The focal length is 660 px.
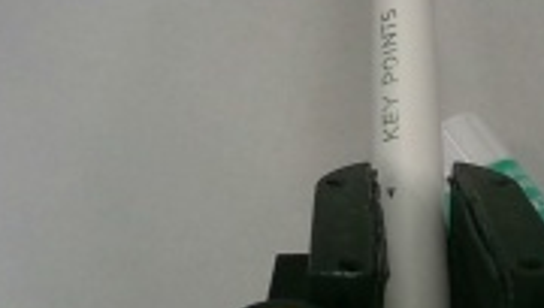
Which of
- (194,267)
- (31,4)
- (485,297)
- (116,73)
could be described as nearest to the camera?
(485,297)

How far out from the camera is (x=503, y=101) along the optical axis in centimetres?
17.1

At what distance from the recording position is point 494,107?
17.1 cm

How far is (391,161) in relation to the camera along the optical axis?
0.092 m

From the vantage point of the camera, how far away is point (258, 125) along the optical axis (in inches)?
7.30

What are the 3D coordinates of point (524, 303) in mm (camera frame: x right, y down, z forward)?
(27, 16, 66)

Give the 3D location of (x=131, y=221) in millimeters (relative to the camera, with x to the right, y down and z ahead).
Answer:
(-37, 18, 182)

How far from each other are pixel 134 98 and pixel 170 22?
0.027m

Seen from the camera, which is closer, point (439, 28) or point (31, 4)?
point (439, 28)

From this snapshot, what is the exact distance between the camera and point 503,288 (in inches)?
2.68

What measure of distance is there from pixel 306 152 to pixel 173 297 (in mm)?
51

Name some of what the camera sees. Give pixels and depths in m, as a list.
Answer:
- white pen [403, 67]: 0.096 m

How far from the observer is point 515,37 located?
0.178 metres

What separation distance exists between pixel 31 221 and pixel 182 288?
49 millimetres

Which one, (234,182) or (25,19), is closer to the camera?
(234,182)

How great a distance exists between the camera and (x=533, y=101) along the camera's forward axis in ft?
0.553

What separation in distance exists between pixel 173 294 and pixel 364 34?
8.9cm

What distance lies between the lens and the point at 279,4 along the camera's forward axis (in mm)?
201
